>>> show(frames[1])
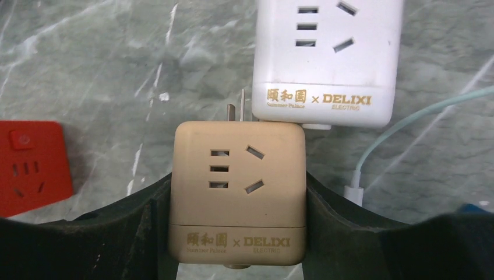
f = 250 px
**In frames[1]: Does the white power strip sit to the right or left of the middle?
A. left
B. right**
B.

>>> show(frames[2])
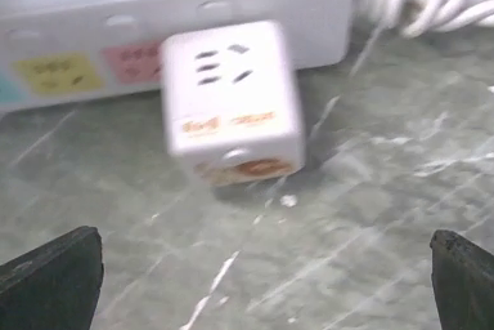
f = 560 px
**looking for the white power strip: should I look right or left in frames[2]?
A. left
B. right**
A.

